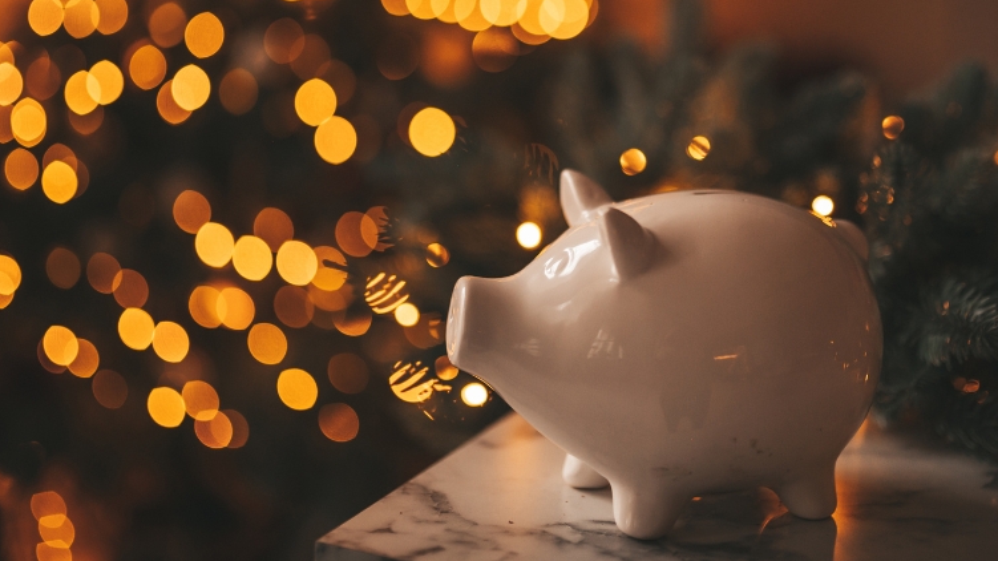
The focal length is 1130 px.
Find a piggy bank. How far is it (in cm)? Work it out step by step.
Pixel: (682, 346)
Endpoints: (447, 326), (877, 366)
Size in pixels = sqrt((877 - 447)^2 + (366 - 326)^2) = 432 px
True size: about 15.5 cm
Depth = focal length * true size / size in pixels = 1130 * 15.5 / 432 = 40.5 cm
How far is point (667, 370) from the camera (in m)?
0.39
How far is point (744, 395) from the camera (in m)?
0.40
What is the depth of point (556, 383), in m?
0.41
